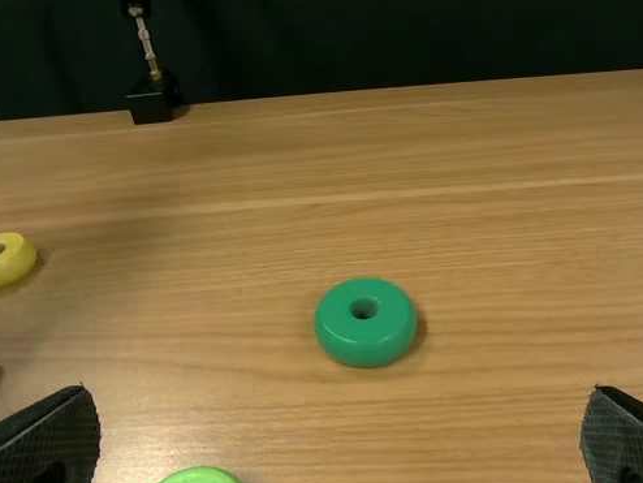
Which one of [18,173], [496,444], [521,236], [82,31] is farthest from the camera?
[82,31]

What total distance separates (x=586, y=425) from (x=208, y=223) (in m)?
0.348

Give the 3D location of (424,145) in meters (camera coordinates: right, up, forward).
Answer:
(0.098, 0.091, 0.473)

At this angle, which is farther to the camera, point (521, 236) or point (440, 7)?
point (440, 7)

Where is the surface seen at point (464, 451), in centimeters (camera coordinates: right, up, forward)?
(6.6, -9.8, 23.4)

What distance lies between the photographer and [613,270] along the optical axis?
316mm

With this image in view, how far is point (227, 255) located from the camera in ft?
1.222

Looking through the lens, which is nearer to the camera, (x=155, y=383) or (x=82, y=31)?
(x=155, y=383)

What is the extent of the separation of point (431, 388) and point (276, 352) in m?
0.090

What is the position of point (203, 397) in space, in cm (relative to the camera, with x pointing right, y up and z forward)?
(-6.3, -8.4, 27.6)

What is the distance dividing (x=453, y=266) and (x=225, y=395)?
166mm

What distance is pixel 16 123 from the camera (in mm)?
631

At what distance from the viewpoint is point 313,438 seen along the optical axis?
0.816 ft

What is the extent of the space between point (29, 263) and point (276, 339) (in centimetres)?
20.8

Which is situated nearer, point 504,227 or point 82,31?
point 504,227

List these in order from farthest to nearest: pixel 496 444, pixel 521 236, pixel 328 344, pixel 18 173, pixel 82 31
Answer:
pixel 82 31 → pixel 18 173 → pixel 521 236 → pixel 328 344 → pixel 496 444

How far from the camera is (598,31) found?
0.628 meters

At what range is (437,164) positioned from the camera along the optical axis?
442mm

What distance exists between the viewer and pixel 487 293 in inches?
12.29

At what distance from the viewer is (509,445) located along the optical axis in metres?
0.234

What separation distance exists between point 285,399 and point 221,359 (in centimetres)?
4.9

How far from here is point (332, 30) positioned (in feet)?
2.191

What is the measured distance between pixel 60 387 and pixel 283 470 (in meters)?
0.144
